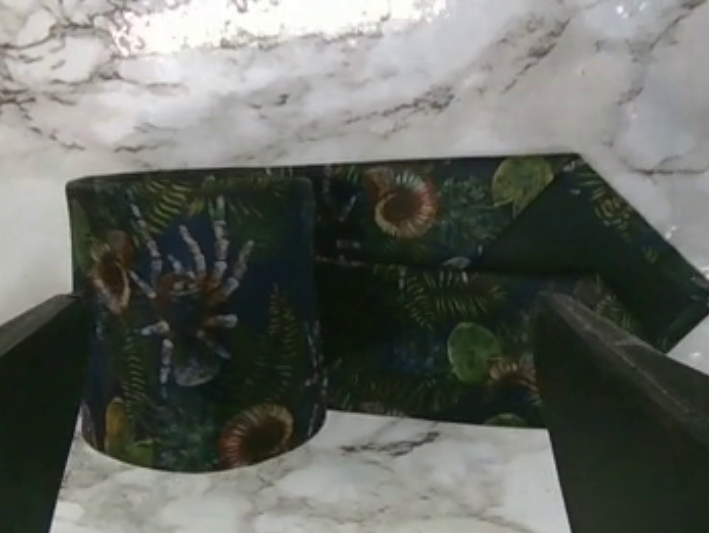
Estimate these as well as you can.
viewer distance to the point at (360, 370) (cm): 23.4
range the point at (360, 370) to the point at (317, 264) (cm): 3.3
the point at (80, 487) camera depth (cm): 27.0
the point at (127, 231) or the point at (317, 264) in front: point at (127, 231)
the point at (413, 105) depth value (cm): 22.4
